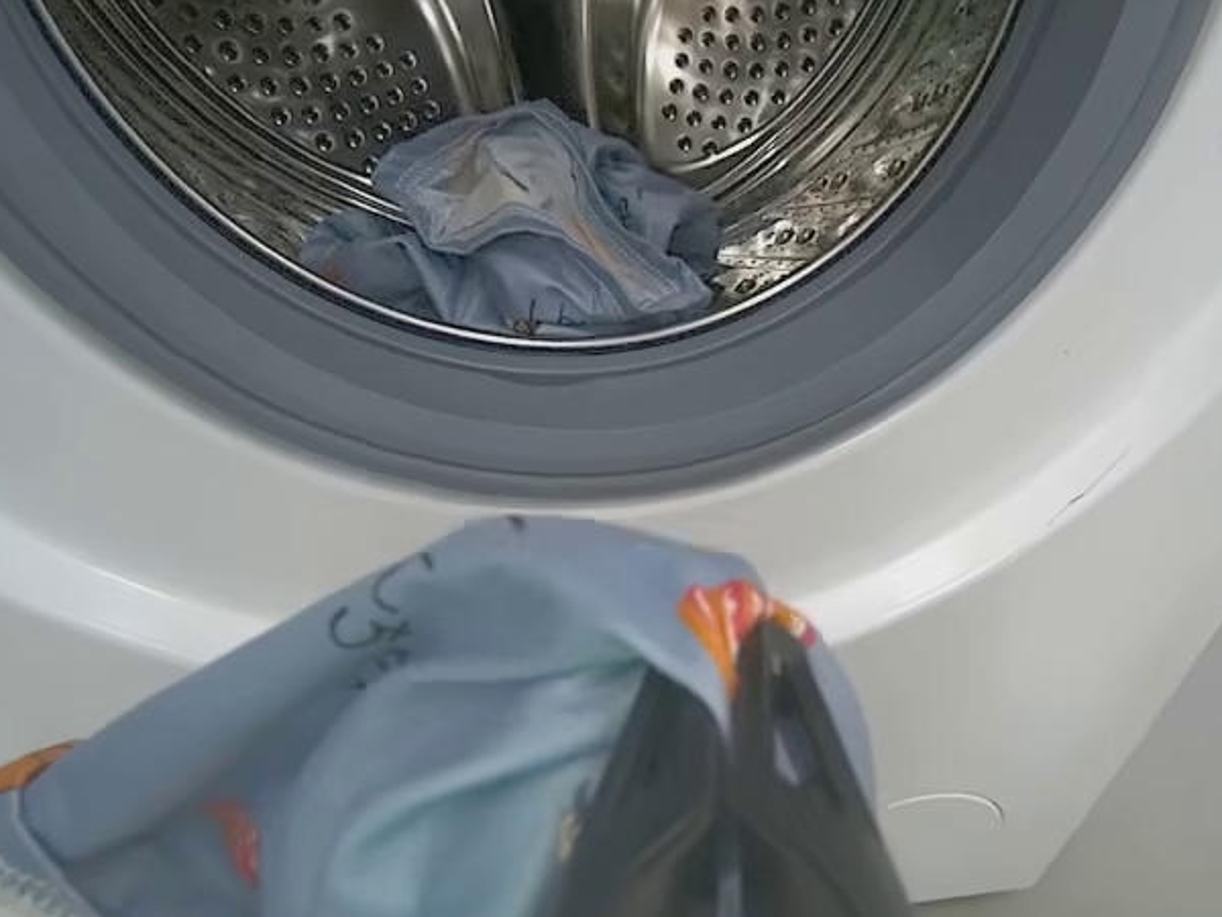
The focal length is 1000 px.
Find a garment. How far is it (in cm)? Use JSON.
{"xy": [554, 241], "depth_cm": 36.1}
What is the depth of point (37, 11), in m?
0.25
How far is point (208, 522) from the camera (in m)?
0.28
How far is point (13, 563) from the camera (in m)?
0.26
